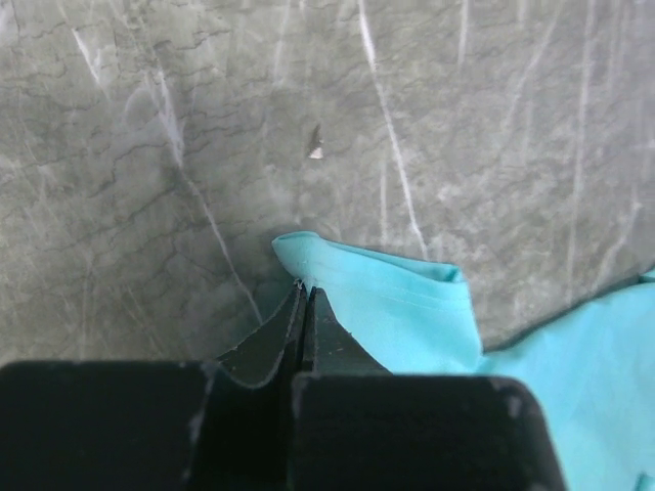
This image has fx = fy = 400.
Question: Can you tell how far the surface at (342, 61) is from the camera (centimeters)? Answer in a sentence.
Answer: The surface at (342, 61) sits 17.6 cm from the camera.

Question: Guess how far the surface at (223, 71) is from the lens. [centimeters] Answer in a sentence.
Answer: The surface at (223, 71) is at a depth of 14.7 cm.

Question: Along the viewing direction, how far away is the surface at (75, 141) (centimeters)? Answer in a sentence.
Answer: The surface at (75, 141) has a depth from the camera of 12.3 cm.

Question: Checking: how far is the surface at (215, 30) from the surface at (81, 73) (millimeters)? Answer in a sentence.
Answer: Measured point to point, the surface at (215, 30) and the surface at (81, 73) are 48 mm apart.

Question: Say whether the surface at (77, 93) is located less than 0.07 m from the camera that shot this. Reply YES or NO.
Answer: NO

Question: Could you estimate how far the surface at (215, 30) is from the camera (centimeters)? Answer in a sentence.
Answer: From where the picture was taken, the surface at (215, 30) is about 14.4 cm away.

